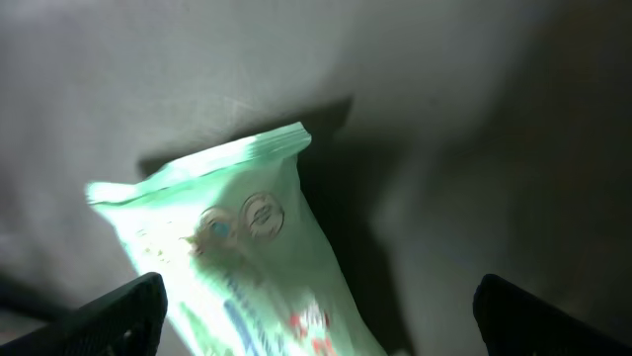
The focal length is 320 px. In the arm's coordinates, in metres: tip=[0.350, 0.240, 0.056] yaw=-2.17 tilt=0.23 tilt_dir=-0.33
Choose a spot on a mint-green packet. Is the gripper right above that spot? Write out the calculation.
Mint-green packet: pixel (215, 225)
Where the gripper would land: (319, 261)
Gap right in the image ≈ -0.032 m
Gap up in the image ≈ 0.015 m
Image right, in the arm's axes = (cos(yaw), sin(yaw)) = (cos(-2.17), sin(-2.17)) = (-0.564, -0.826)
Image up, in the arm's axes = (-sin(yaw), cos(yaw)) = (0.826, -0.564)
Move = gap right × image right + gap up × image up = -0.032 × (-0.564, -0.826) + 0.015 × (0.826, -0.564) = (0.030, 0.018) m
New position = tip + move = (0.350, 0.240) + (0.030, 0.018) = (0.380, 0.258) m
Distance to move = √(0.030² + 0.018²) = 0.035 m
Lined up (within 0.02 m)? 0.035 ≥ 0.02, so no
